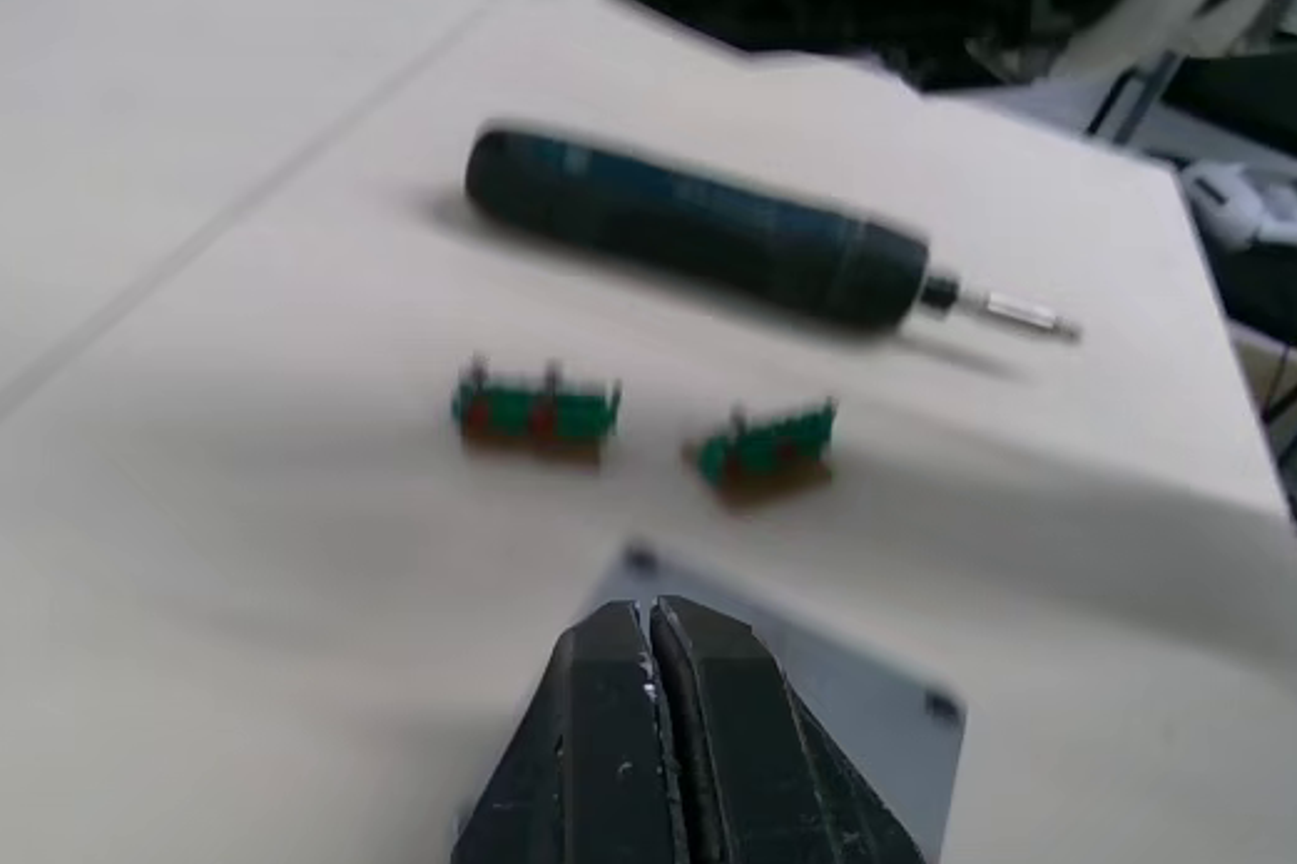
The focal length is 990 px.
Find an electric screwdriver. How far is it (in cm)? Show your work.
Location: (810, 257)
Opposite edges: (759, 297), (788, 200)
Apparent span = √((788 − 759)² + (297 − 200)²) = 101 px
True span ≈ 3.7 cm
Distance = focal length × true span / apparent span = 990 × 3.7 / 101 = 36.3 cm
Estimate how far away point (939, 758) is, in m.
0.183
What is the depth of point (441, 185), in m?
0.405
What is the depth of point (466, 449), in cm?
29.3
